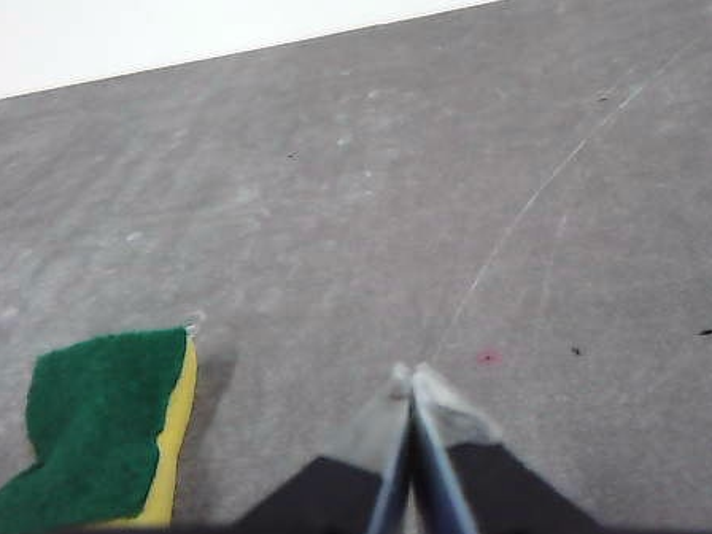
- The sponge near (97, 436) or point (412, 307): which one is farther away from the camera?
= point (412, 307)
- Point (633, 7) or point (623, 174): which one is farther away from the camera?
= point (633, 7)
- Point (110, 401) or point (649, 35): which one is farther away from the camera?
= point (649, 35)
